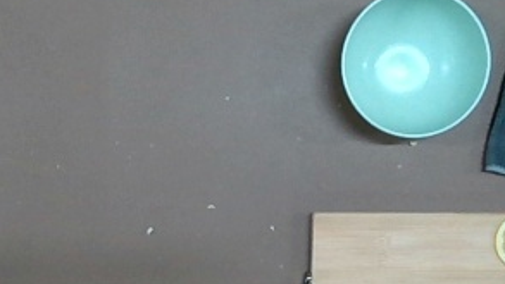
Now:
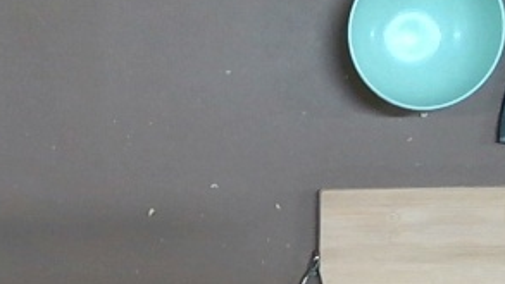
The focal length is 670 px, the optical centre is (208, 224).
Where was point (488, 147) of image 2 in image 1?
[474, 175]
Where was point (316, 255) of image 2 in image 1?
[308, 276]
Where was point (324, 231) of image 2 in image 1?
[316, 253]
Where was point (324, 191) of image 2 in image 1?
[317, 214]
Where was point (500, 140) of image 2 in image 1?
[486, 169]
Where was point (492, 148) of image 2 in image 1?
[478, 177]
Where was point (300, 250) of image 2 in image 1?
[293, 271]
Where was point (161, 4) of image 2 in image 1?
[164, 32]
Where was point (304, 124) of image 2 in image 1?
[298, 150]
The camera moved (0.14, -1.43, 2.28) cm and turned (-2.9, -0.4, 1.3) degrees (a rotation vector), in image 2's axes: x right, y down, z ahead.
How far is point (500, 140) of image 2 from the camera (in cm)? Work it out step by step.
In image 1: (486, 169)
Lens distortion: small
Corrected for the turn = (486, 169) rotated by (2.9, 0.4, -1.3) degrees = (491, 128)
Shift in y = 128 - 140 = -12 px
Pixels from centre = 128 - 224 = -96 px
Depth = (focal length * move down - pixels from centre * move ahead) / shift = (670 * (-1.43) - (-96) * 2.28) / (-12) = (-958.1 - (-218.88)) / (-12) = -739.22 / (-12) = 61.6 cm
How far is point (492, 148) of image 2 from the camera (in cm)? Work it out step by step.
In image 1: (478, 177)
Lens distortion: small
Corrected for the turn = (478, 177) rotated by (2.9, 0.4, -1.3) degrees = (483, 136)
Shift in y = 136 - 148 = -12 px
Pixels from centre = 136 - 224 = -88 px
Depth = (focal length * move down - pixels from centre * move ahead) / shift = (670 * (-1.43) - (-88) * 2.28) / (-12) = (-958.1 - (-200.64)) / (-12) = -757.46 / (-12) = 63.1 cm
